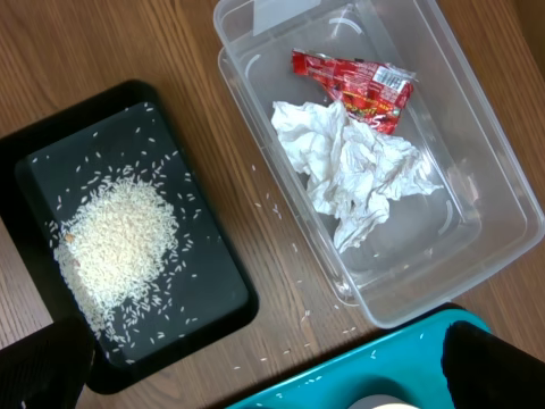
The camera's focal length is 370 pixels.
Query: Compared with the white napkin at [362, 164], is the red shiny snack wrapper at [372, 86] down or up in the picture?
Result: Up.
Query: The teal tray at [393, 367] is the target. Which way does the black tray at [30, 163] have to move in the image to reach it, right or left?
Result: Right.
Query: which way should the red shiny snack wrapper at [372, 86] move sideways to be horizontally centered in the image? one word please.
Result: Left.
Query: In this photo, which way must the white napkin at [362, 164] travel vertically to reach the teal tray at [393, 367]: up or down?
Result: Down.
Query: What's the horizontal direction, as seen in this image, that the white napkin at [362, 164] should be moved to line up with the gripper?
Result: Left.
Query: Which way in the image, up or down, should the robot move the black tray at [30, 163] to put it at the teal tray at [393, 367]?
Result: Down.
